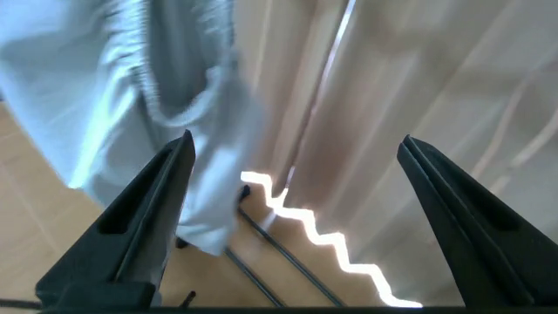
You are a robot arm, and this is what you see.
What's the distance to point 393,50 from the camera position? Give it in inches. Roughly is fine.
24 inches
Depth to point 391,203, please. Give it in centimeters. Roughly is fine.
85 centimeters
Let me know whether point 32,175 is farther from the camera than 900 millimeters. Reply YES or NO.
YES
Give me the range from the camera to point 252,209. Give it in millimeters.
1210 millimeters
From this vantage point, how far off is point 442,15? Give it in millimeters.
517 millimeters
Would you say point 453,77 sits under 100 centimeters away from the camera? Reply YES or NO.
YES
